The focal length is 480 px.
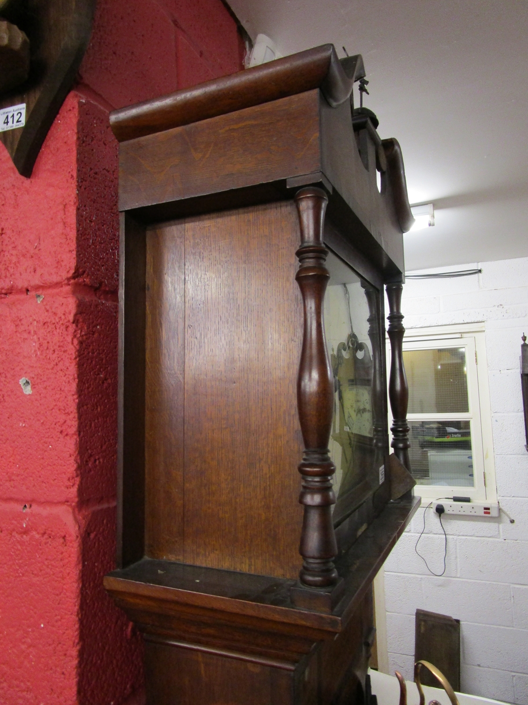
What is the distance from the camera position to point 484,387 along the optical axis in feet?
11.0

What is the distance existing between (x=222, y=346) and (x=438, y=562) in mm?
3226

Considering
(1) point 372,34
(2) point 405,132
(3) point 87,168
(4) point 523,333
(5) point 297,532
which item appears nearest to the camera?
(5) point 297,532

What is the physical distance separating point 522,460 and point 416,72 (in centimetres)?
267

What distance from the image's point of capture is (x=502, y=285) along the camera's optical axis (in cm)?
327

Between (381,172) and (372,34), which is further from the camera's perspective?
(372,34)

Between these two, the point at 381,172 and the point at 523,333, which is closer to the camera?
the point at 381,172

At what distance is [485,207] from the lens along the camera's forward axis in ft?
7.32

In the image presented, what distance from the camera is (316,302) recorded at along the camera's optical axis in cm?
54

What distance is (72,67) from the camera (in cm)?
65

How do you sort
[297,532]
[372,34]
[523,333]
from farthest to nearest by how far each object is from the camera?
[523,333], [372,34], [297,532]

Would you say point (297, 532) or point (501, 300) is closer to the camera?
point (297, 532)

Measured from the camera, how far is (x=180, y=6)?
0.93m

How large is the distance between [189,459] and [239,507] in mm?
91

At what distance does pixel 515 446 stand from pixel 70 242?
3.22 m

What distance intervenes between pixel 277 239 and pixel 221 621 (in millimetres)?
461

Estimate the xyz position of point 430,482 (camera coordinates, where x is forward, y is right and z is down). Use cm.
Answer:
(348, 120, 93)

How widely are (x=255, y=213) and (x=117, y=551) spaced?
47 cm

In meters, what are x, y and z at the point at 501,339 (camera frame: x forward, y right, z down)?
(3.26, 1.60, -0.08)

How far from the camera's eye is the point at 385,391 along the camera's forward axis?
1.03 m

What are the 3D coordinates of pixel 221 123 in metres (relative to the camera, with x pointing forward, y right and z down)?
(0.59, -0.05, -0.28)

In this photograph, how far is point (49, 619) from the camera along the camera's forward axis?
64cm

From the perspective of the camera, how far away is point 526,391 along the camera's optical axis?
10.0 feet
